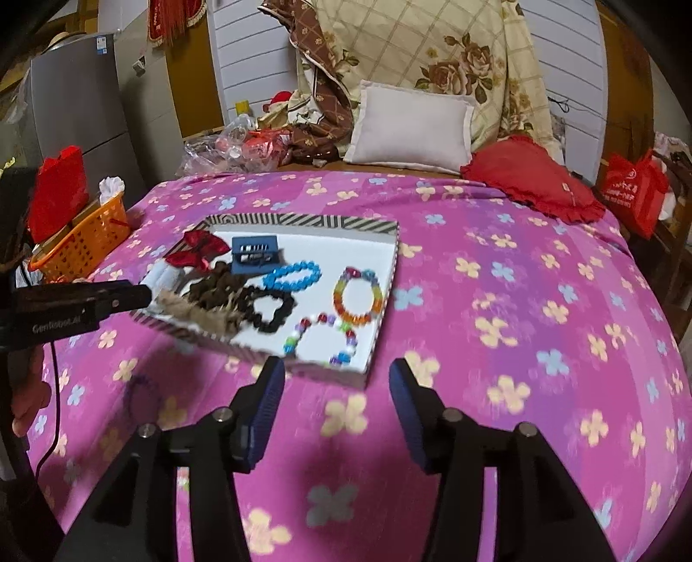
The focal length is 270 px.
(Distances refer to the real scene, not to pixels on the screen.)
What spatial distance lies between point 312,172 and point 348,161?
0.209 meters

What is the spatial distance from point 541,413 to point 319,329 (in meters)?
0.236

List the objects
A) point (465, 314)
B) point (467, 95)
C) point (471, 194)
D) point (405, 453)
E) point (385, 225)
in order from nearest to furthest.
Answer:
point (405, 453) < point (465, 314) < point (385, 225) < point (471, 194) < point (467, 95)

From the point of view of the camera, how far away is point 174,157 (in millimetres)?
1247

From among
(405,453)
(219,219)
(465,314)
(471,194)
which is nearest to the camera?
(405,453)

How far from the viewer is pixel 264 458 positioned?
17.4 cm

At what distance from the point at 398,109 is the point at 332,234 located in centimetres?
66.5

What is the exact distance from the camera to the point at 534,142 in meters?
0.574

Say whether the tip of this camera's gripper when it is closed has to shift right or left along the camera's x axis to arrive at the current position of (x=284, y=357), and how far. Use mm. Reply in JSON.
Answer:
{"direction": "left", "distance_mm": 40}

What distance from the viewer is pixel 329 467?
0.167 meters

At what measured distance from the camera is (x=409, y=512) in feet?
0.441

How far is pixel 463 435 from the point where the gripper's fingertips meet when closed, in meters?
0.076

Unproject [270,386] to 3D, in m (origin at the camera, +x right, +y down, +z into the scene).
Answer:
(-0.023, 0.033, 0.091)

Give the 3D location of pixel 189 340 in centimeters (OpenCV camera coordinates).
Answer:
(-15.6, 4.8, 25.4)

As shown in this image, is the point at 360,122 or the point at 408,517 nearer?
the point at 408,517

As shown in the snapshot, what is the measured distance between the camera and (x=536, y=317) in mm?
242

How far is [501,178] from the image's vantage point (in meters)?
0.503

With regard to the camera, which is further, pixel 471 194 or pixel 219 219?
pixel 471 194

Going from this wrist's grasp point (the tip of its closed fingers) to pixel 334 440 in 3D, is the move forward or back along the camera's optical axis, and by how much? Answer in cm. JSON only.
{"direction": "forward", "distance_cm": 5.4}

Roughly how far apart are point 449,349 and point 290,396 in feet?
0.499

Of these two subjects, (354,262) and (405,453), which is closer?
(405,453)

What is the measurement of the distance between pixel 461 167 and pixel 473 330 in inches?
24.60

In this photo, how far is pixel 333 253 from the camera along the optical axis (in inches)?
13.91

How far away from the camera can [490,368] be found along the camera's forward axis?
21.0 cm

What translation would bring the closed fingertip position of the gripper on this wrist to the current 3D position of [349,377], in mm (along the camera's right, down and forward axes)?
(11, 26, 67)

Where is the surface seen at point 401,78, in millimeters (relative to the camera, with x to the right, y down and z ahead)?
(244, -783, 689)

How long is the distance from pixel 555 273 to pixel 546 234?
12.4 centimetres
